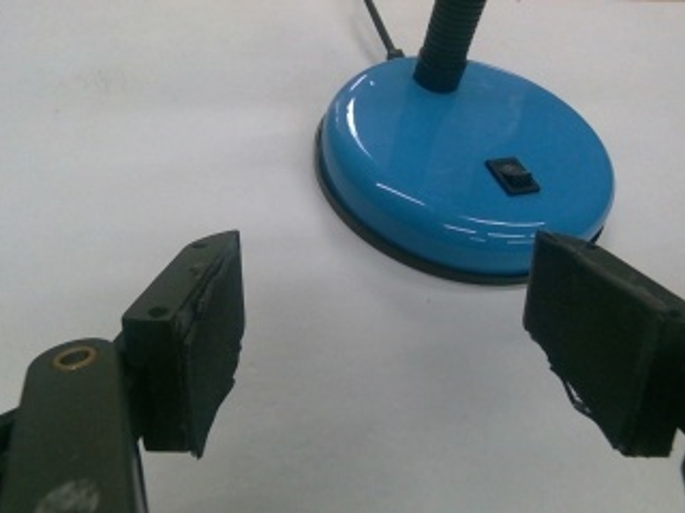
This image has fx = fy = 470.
1. For the spot at x=641, y=78 and the small black switch located at x=510, y=176, how much farther from the camera is the first?
13.2 centimeters.
2. How far off is the spot at x=183, y=274 from whoever took this picture?
8.1 centimeters.
3. Depth reading at the spot at x=20, y=54?
25.2 centimeters.
4. please estimate depth for the spot at x=90, y=306
16.2 centimeters.
5. What's the z-distance of the spot at x=367, y=58 from the camera?
29.4 centimeters.
6. Estimate, in the real 3D scene, the distance from the spot at x=90, y=306 to the small black switch located at x=510, y=176.
16.8 centimeters.
7. From the camera's point of view, how much farther is the spot at x=114, y=37 than the spot at x=435, y=253?
9.0 centimeters.
